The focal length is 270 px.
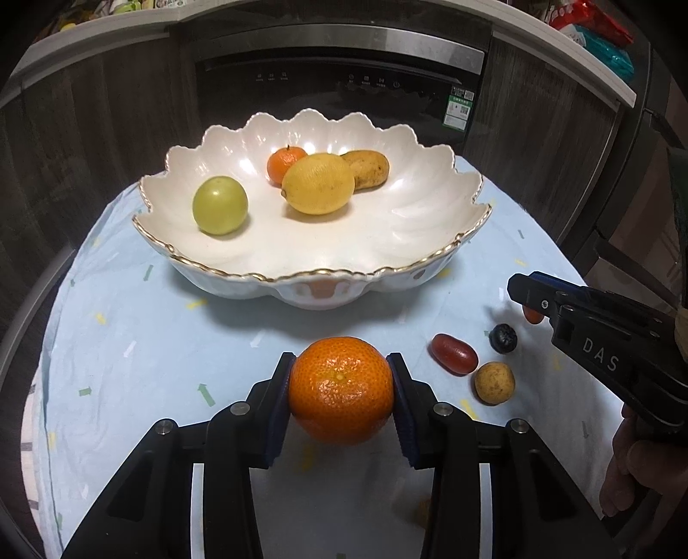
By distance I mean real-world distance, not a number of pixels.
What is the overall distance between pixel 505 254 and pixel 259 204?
25.0 centimetres

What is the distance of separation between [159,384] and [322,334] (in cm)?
11.0

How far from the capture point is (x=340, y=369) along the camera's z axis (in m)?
0.093

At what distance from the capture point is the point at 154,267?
18.1cm

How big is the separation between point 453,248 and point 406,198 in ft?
0.513

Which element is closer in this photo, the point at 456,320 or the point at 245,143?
the point at 456,320

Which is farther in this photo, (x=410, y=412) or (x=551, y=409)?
(x=551, y=409)

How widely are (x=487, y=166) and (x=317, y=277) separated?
510mm

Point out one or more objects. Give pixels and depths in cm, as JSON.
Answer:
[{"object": "lemon", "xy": [318, 183], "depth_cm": 19.2}, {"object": "small yellow-brown round fruit", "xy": [494, 382], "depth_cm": 12.7}, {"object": "dark berry", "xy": [502, 339], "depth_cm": 15.7}, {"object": "white scalloped bowl", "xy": [409, 241], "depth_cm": 21.1}, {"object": "brown oblong fruit", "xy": [369, 169], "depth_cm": 24.4}, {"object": "green fruit", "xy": [219, 206], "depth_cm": 17.8}]

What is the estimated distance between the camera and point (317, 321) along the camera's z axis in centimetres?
16.9

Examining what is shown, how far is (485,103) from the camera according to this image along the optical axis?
1.097 ft

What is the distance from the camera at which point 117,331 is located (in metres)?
0.140

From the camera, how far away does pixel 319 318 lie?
0.171 metres

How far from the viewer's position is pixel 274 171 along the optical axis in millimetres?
242

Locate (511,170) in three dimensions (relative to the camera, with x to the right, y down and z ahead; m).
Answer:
(0.347, -0.248, 0.412)

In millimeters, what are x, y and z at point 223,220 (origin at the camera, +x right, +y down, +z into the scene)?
(-90, -55, 184)

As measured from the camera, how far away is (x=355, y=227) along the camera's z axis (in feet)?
0.733

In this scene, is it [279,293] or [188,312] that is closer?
[279,293]
